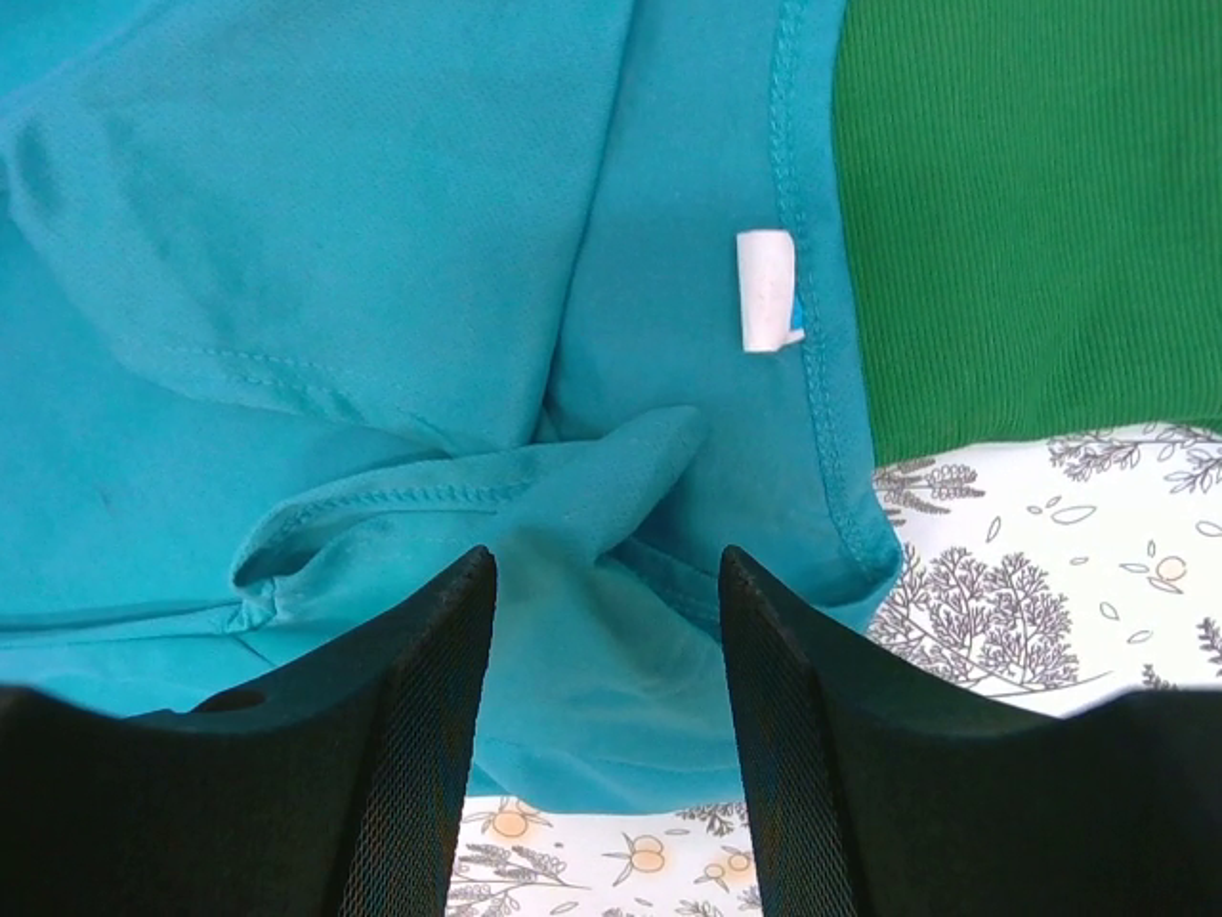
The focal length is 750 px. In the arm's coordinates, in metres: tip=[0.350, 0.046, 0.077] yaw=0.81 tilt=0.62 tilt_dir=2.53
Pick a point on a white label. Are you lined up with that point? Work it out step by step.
White label: at (768, 291)
Spot straight below the gripper: (616, 526)
Offset right in the image ≈ 0.032 m
Offset up in the image ≈ 0.052 m
Image right, in the arm's axes = (cos(yaw), sin(yaw)) = (cos(0.81), sin(0.81)) = (0.689, 0.724)
Image up, in the arm's axes = (-sin(yaw), cos(yaw)) = (-0.724, 0.689)
Move = offset right × image right + offset up × image up = 0.032 × (0.689, 0.724) + 0.052 × (-0.724, 0.689) = (-0.016, 0.059) m
Target = tip + move = (0.350, 0.046) + (-0.016, 0.059) = (0.334, 0.105) m
Distance to move = √((-0.016)² + 0.059²) = 0.061 m
Lined up (within 0.02 m)? 0.061 ≥ 0.02, so no
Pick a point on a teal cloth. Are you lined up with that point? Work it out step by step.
Teal cloth: at (382, 230)
Spot straight below the gripper: (616, 526)
Offset right in the image ≈ -0.058 m
Offset up in the image ≈ 0.065 m
Image right, in the arm's axes = (cos(yaw), sin(yaw)) = (cos(0.81), sin(0.81)) = (0.689, 0.724)
Image up, in the arm's axes = (-sin(yaw), cos(yaw)) = (-0.724, 0.689)
Move = offset right × image right + offset up × image up = -0.058 × (0.689, 0.724) + 0.065 × (-0.724, 0.689) = (-0.087, 0.003) m
Target = tip + move = (0.350, 0.046) + (-0.087, 0.003) = (0.263, 0.049) m
Distance to move = √((-0.087)² + 0.003²) = 0.087 m
Lined up (within 0.02 m)? 0.087 ≥ 0.02, so no
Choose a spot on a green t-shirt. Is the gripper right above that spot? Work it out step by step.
Green t-shirt: at (1012, 211)
Spot straight below the gripper: (616, 526)
Offset right in the image ≈ 0.087 m
Offset up in the image ≈ 0.069 m
Image right, in the arm's axes = (cos(yaw), sin(yaw)) = (cos(0.81), sin(0.81)) = (0.689, 0.724)
Image up, in the arm's axes = (-sin(yaw), cos(yaw)) = (-0.724, 0.689)
Move = offset right × image right + offset up × image up = 0.087 × (0.689, 0.724) + 0.069 × (-0.724, 0.689) = (0.010, 0.111) m
Target = tip + move = (0.350, 0.046) + (0.010, 0.111) = (0.360, 0.157) m
Distance to move = √(0.010² + 0.111²) = 0.111 m
Lined up (within 0.02 m)? 0.111 ≥ 0.02, so no
